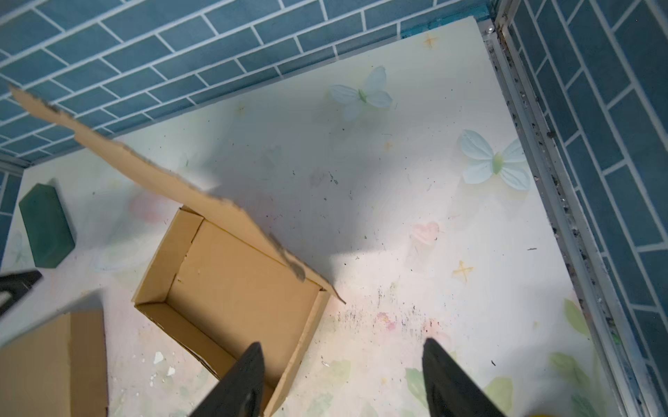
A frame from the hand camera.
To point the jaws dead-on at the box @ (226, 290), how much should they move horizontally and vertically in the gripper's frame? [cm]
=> Left: 18.9 centimetres and down: 19.5 centimetres.
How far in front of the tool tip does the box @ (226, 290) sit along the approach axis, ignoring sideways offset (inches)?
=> 9.7 inches.
